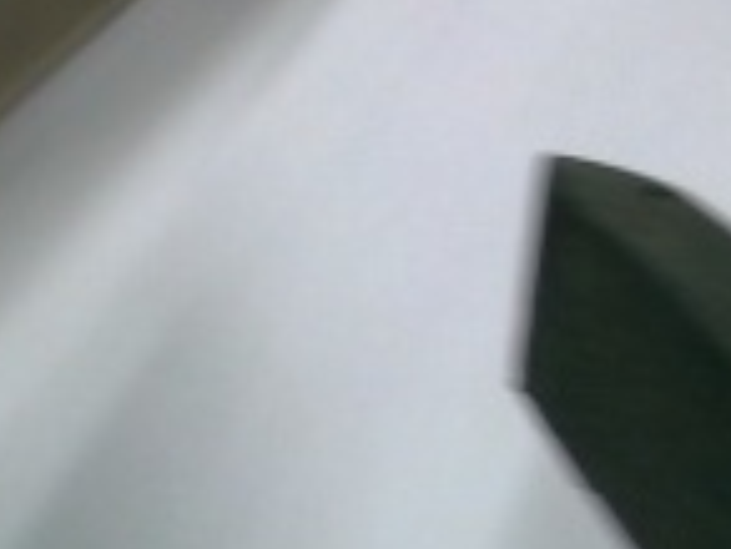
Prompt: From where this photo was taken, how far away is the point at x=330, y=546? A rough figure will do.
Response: 16 cm.

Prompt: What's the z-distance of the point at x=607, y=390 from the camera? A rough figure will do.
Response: 9 cm.

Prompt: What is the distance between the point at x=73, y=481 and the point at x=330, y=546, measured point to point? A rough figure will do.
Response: 4 cm.

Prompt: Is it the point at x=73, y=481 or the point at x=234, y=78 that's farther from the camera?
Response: The point at x=234, y=78.

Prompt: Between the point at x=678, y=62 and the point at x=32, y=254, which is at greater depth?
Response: The point at x=678, y=62.

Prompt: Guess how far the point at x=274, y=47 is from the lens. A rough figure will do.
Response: 20 cm.

